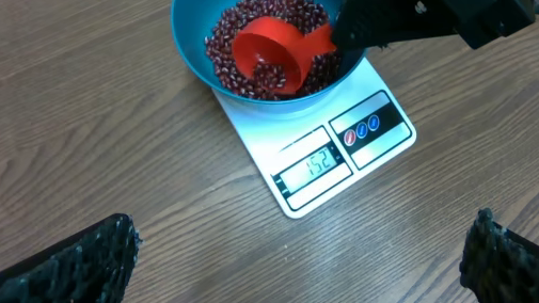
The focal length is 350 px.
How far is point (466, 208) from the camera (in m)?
0.339
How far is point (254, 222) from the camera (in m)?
0.326
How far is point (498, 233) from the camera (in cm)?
8.2
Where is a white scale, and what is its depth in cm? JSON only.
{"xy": [317, 147], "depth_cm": 33.3}
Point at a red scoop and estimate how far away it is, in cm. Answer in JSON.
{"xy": [269, 43], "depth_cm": 25.5}
